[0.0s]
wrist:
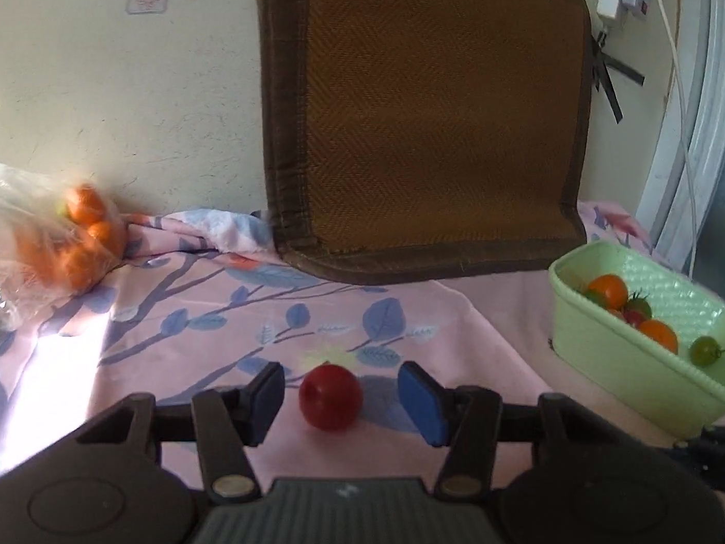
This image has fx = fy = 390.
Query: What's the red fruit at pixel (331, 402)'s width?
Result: 28 mm
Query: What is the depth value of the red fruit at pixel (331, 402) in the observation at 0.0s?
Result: 154 mm
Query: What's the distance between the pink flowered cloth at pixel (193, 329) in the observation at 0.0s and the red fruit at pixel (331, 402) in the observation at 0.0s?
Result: 108 mm
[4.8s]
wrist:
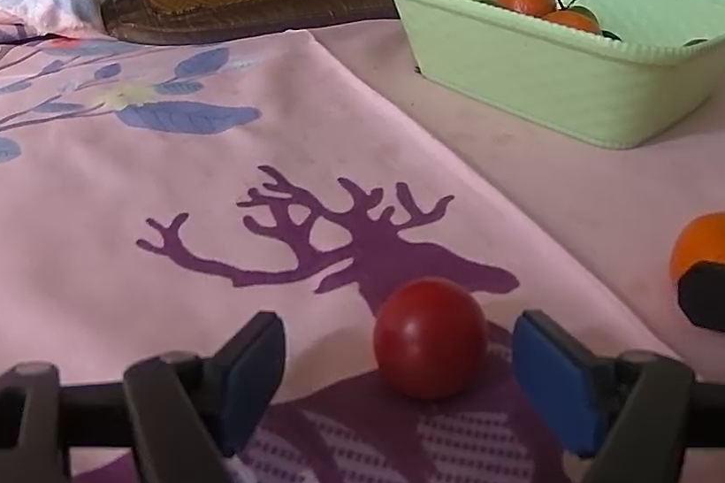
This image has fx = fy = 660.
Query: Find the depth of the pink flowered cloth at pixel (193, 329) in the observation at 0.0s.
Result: 216 mm
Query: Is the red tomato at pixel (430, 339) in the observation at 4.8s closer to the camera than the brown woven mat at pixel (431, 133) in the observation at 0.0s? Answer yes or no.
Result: yes
